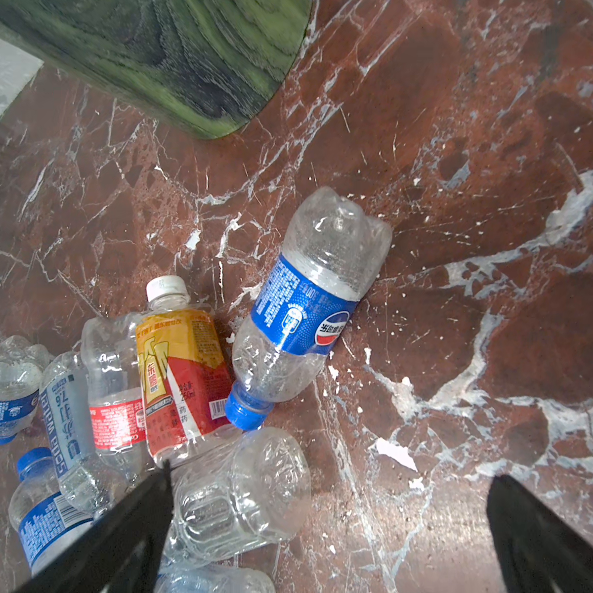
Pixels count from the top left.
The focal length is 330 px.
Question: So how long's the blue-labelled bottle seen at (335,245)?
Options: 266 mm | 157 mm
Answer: 157 mm

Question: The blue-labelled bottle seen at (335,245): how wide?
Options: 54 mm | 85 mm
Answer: 54 mm

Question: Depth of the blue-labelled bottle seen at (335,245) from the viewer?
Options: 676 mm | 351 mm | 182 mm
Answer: 182 mm

